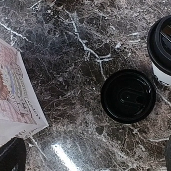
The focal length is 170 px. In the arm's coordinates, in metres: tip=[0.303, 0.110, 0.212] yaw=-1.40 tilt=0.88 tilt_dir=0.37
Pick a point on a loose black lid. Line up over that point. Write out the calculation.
Loose black lid: pixel (127, 95)
Where the gripper would land: (122, 138)
Gap right in the picture ≈ 0.014 m
Gap up in the picture ≈ 0.073 m
Picture right, in the arm's axes = (cos(yaw), sin(yaw)) = (cos(-1.40), sin(-1.40)) = (0.170, -0.985)
Picture up, in the arm's axes = (-sin(yaw), cos(yaw)) = (0.985, 0.170)
Move = gap right · picture right + gap up · picture up = 0.014 · (0.170, -0.985) + 0.073 · (0.985, 0.170) = (0.074, -0.001) m
Target = tip + move = (0.303, 0.110) + (0.074, -0.001) = (0.377, 0.109) m
Distance to move = √(0.074² + (-0.001)²) = 0.074 m
Lined up to begin with (within 0.02 m)? 0.074 ≥ 0.02, so no
